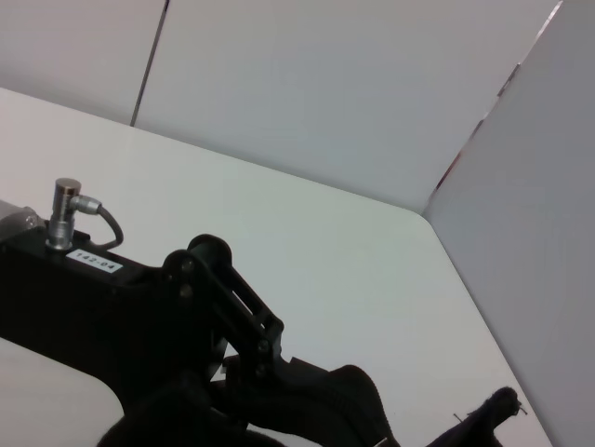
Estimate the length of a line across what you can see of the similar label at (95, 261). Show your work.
Actual size ≈ 2.3 cm
Opposite edges: (71, 252), (118, 270)
Size in the image = √((118 − 71)² + (270 − 252)²) = 50 px
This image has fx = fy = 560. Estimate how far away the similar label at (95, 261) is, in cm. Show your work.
Distance from the camera = focal length × actual size / size in the image = 560 × 2.3 / 50 = 25.8 cm
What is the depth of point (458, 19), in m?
0.628
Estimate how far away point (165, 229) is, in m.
0.523
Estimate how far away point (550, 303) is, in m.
0.562
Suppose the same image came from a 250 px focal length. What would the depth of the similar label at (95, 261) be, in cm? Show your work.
Distance from the camera = focal length × actual size / size in the image = 250 × 2.3 / 50 = 11.5 cm
